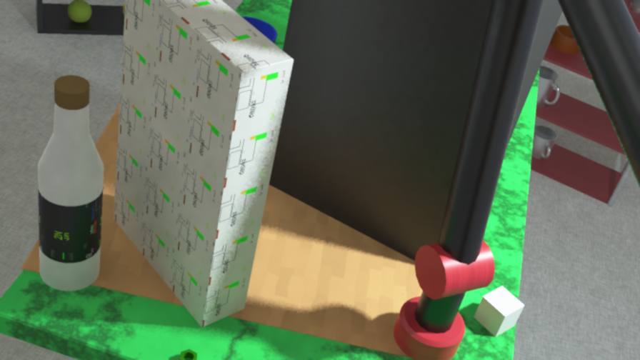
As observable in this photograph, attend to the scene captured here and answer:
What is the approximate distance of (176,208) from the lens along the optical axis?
0.823 m

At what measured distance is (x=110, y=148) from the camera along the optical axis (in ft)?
3.442

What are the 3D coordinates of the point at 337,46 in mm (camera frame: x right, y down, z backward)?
(19, -143, -906)

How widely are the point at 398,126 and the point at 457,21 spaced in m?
0.142

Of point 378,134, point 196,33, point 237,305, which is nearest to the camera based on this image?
point 196,33

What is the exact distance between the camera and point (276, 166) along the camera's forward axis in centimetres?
103.3

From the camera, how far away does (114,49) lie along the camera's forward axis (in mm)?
2827

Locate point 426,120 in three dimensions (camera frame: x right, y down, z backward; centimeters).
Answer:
(11.3, -6.3, -89.4)

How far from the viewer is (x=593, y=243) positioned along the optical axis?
249.8 centimetres

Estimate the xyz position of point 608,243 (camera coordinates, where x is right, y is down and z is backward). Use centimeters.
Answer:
(86.2, 19.1, -251.2)

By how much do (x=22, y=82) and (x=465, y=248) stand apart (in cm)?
210.3

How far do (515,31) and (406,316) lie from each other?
0.328m

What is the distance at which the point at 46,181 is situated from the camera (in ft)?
2.542

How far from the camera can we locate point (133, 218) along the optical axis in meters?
0.909

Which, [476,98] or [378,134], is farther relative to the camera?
[378,134]

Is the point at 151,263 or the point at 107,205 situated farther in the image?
the point at 107,205

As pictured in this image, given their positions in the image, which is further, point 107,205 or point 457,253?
point 107,205

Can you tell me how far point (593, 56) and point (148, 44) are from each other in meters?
0.396

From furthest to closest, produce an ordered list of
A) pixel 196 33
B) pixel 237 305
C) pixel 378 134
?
pixel 378 134, pixel 237 305, pixel 196 33

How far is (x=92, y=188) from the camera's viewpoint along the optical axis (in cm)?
79.0

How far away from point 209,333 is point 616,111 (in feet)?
1.515

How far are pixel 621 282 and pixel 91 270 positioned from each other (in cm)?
188.5

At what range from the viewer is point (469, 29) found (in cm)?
82.0
